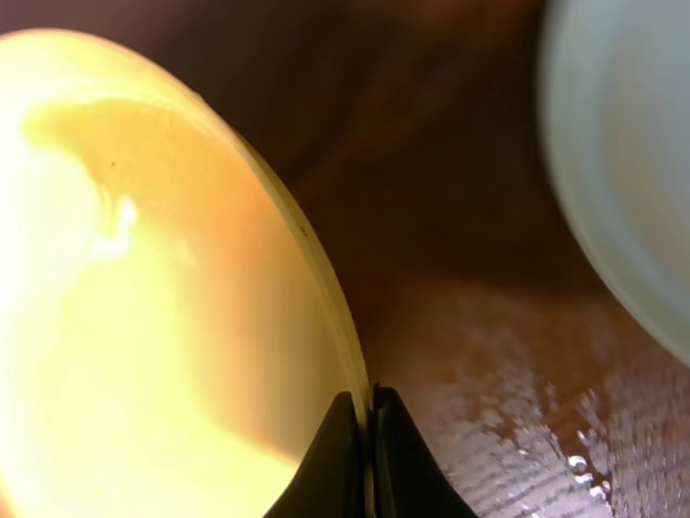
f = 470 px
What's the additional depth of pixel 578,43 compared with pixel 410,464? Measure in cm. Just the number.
7.1
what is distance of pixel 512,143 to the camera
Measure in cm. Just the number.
15.9
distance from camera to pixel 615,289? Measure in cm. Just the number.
14.4
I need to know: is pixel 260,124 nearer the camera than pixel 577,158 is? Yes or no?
No
